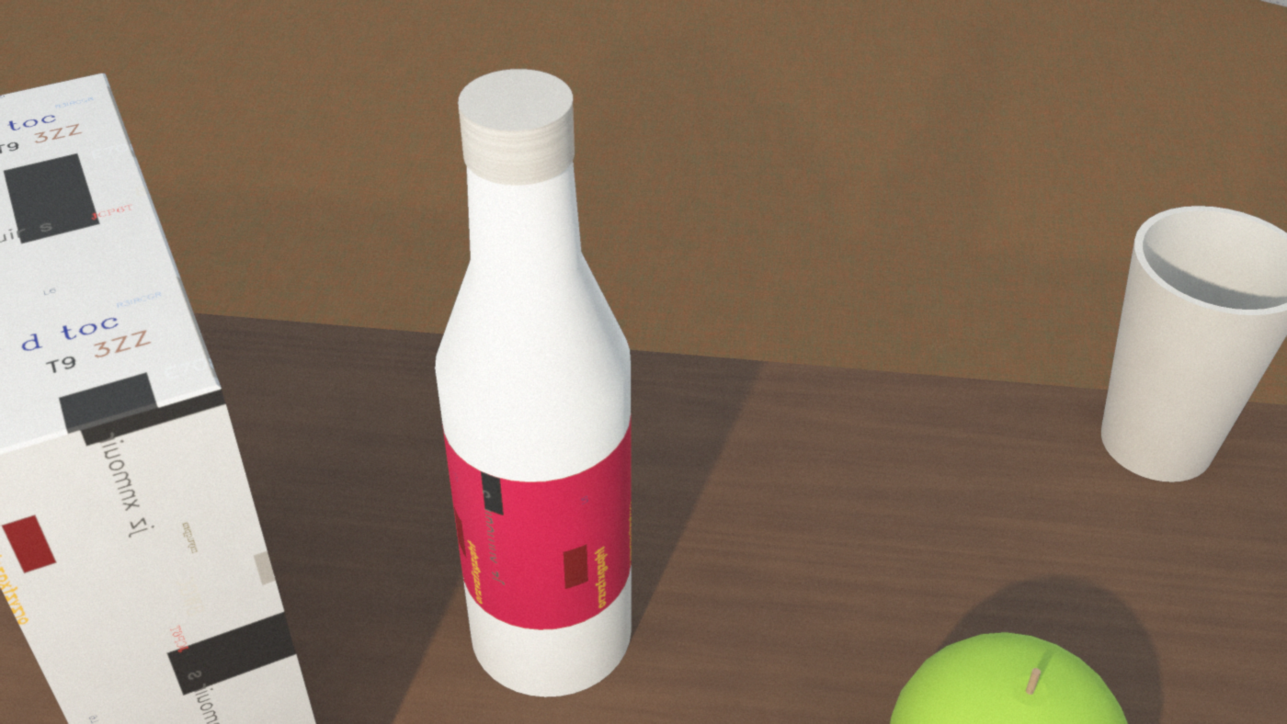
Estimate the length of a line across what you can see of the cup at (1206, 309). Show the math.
Physical size ≈ 11.3 cm
Endpoints: (1176, 480), (1224, 209)
Size in pixels = √((1224 − 1176)² + (480 − 209)²) = 275 px
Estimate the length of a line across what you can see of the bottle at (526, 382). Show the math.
Physical size ≈ 5.8 cm
Endpoints: (438, 383), (630, 382)
Size in pixels = √((630 − 438)² + (383 − 382)²) = 192 px
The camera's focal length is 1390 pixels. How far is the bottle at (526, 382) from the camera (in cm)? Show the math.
Distance from the camera = focal length × physical size ÷ size in pixels = 1390 × 5.8 ÷ 192 = 42.0 cm
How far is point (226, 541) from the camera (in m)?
0.357
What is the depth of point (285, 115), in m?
2.225
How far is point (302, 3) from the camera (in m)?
2.494
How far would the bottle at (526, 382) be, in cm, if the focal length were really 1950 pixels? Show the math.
Distance from the camera = focal length × physical size ÷ size in pixels = 1950 × 5.8 ÷ 192 = 58.9 cm
